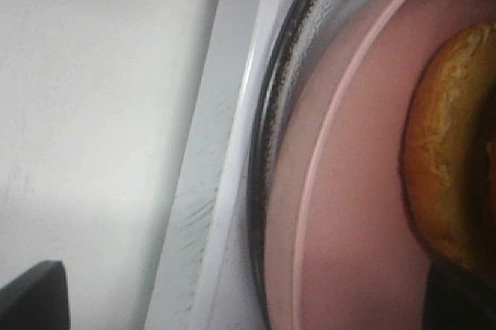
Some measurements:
fingertips to the bun at [453, 91], forward component along the tool axis only? A rough figure will do.
=> 97 millimetres.
Should the hand be moved left or right to match up with the bun at [453, 91]?
=> Right.
Looking at this frame, how far are the fingertips from the pink plate at [347, 264]? A rough figure will do.
=> 100 millimetres.
